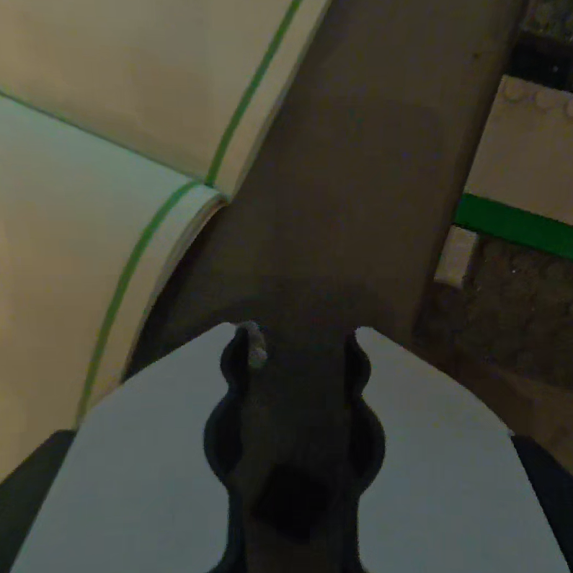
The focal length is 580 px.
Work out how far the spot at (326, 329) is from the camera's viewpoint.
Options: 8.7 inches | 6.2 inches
6.2 inches
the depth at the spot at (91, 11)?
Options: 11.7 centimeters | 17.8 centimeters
17.8 centimeters
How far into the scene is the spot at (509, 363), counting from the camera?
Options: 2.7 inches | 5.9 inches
5.9 inches
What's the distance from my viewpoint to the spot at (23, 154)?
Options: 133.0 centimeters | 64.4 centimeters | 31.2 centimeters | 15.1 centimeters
15.1 centimeters
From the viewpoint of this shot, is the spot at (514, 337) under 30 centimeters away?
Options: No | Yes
Yes
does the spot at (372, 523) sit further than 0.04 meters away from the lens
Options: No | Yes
Yes
